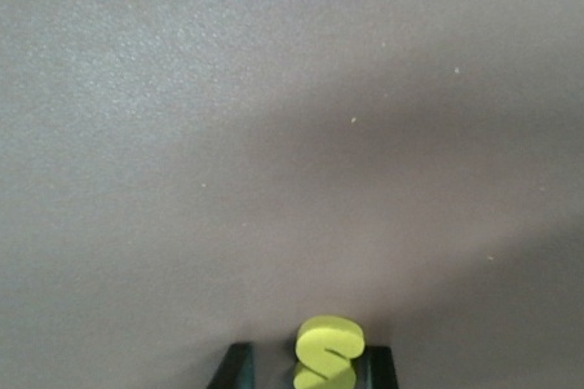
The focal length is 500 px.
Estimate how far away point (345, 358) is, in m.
0.145
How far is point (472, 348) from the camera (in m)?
0.154
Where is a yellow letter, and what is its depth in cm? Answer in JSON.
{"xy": [330, 339], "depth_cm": 14.4}
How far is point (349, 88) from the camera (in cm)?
14.0
